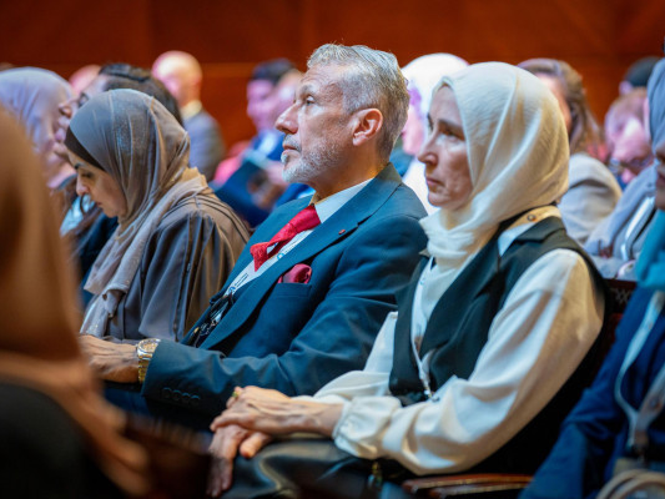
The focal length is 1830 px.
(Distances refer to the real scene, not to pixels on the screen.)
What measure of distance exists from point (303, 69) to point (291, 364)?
14.2 m

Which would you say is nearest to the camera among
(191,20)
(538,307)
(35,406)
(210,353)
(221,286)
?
(35,406)

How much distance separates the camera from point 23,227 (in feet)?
7.94

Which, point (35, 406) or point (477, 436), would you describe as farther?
point (477, 436)

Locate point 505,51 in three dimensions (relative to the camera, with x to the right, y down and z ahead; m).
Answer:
(1.73, -1.97, 18.26)

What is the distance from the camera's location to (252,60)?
19.2 meters

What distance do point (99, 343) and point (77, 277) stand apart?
2157mm

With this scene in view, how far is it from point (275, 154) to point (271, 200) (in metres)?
2.28

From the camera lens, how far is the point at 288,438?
14.8 feet

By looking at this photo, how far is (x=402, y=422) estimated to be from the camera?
4.09 metres

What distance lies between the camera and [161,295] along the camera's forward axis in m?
6.26

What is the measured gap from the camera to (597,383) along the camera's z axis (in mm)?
3952

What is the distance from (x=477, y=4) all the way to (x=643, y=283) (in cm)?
1467

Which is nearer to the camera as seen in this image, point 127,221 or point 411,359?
point 411,359

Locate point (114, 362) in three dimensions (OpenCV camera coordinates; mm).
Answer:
(-655, 339, 5489)

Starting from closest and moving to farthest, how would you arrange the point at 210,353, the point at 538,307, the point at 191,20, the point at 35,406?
the point at 35,406
the point at 538,307
the point at 210,353
the point at 191,20

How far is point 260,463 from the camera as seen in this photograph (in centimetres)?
431

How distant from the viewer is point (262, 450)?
14.5 feet

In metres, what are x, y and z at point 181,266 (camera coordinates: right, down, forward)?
(-0.52, 0.06, 6.31)

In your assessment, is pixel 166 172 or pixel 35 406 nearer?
pixel 35 406

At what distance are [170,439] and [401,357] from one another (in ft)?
5.12

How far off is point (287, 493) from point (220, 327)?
5.00 feet

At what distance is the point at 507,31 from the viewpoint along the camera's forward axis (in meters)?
18.2
